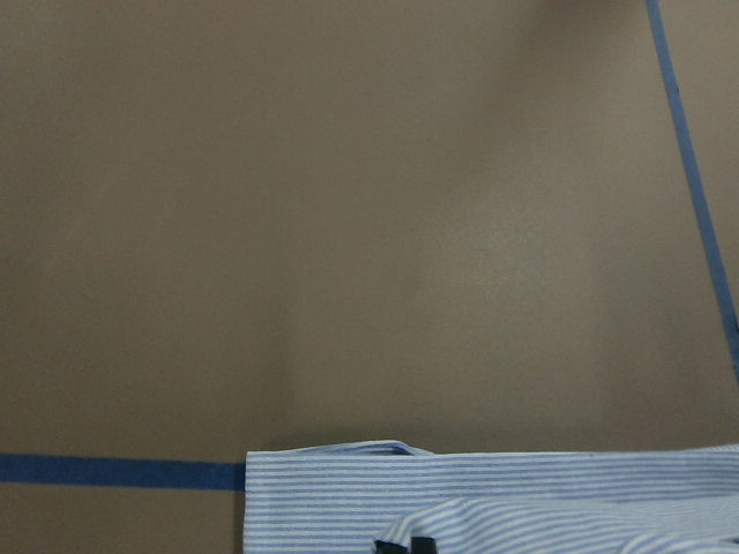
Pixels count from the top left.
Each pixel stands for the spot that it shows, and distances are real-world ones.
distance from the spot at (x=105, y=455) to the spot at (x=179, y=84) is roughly 18 centimetres
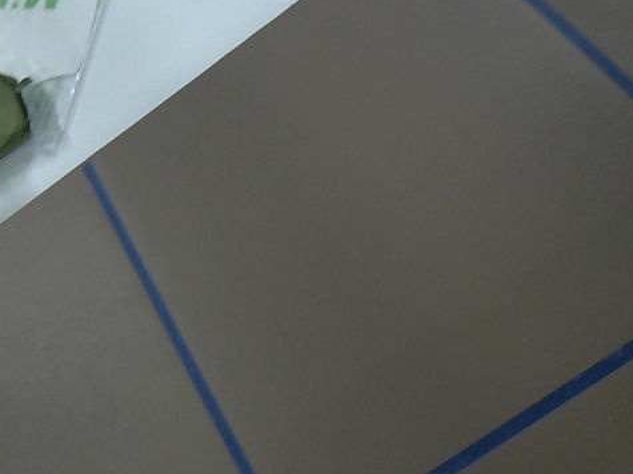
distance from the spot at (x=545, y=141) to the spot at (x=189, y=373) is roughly 33 centimetres
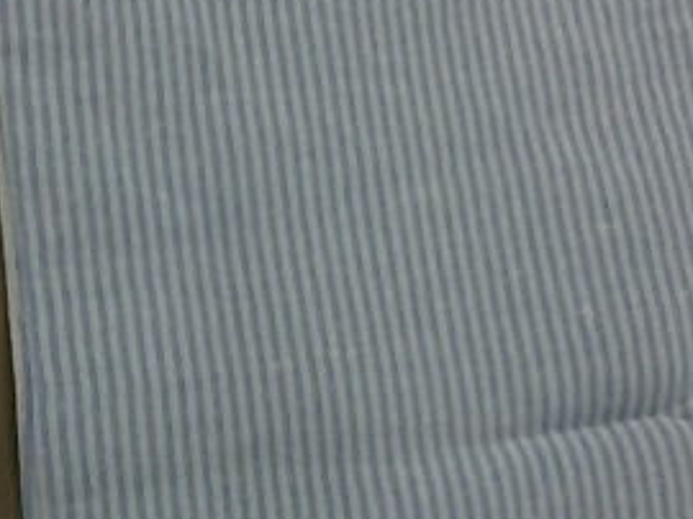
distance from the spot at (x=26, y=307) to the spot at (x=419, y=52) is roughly 7 centimetres
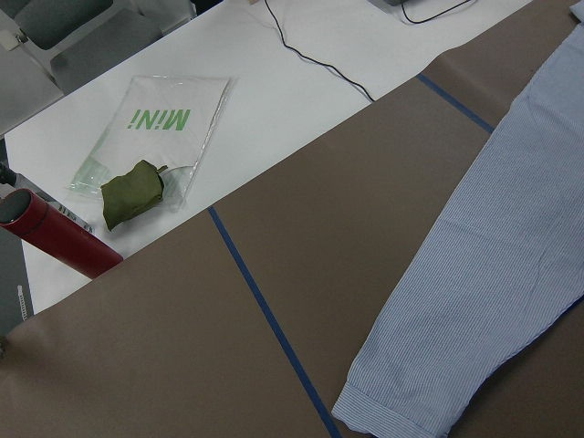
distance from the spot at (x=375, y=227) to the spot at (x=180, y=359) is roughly 31 centimetres
